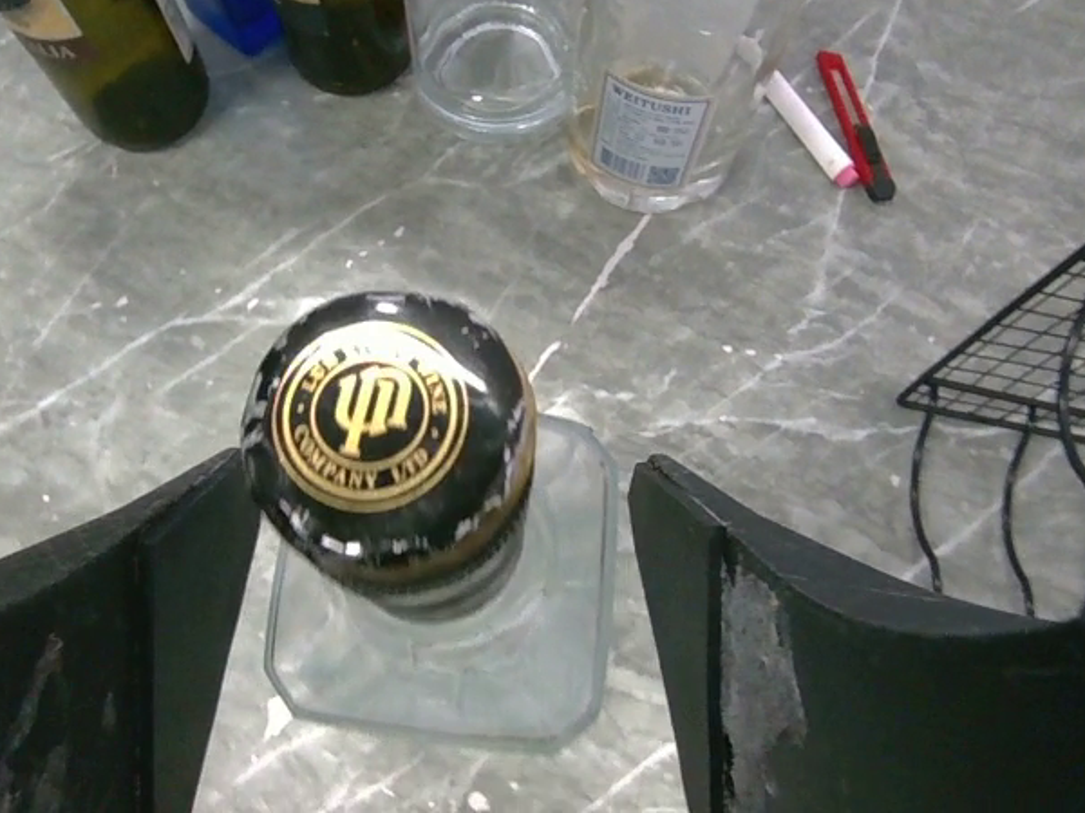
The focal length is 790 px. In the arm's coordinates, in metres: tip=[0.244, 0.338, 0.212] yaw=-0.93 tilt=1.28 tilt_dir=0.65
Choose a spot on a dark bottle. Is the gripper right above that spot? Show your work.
Dark bottle: pixel (389, 416)
Going straight down, the gripper lands at: (445, 474)
Offset right in the picture: about 0.001 m
Offset up in the picture: about -0.017 m, after correcting for the viewing angle (in raw pixels, the point is above the landing spot)
Picture right, in the arm's axes = (cos(yaw), sin(yaw)) = (cos(-0.93), sin(-0.93)) = (0.598, -0.802)
Picture up, in the arm's axes = (-sin(yaw), cos(yaw)) = (0.802, 0.598)
Move = offset right * picture right + offset up * picture up = 0.001 * (0.598, -0.802) + (-0.017) * (0.802, 0.598) = (-0.013, -0.011) m
New position = tip + move = (0.244, 0.338) + (-0.013, -0.011) = (0.231, 0.327) m
Distance to move = sqrt((-0.013)^2 + (-0.011)^2) = 0.017 m
Lined up (within 0.02 m)? 0.017 < 0.02, so yes
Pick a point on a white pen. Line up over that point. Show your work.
White pen: pixel (830, 158)
Going straight down, the gripper lands at: (445, 474)
Offset right in the picture: about 0.179 m
Offset up in the picture: about 0.221 m
Picture right, in the arm's axes = (cos(yaw), sin(yaw)) = (cos(-0.93), sin(-0.93)) = (0.598, -0.802)
Picture up, in the arm's axes = (-sin(yaw), cos(yaw)) = (0.802, 0.598)
Move = offset right * picture right + offset up * picture up = 0.179 * (0.598, -0.802) + 0.221 * (0.802, 0.598) = (0.284, -0.011) m
New position = tip + move = (0.244, 0.338) + (0.284, -0.011) = (0.528, 0.327) m
Distance to move = sqrt(0.284^2 + (-0.011)^2) = 0.284 m
Lined up to begin with (within 0.02 m)? 0.284 >= 0.02, so no
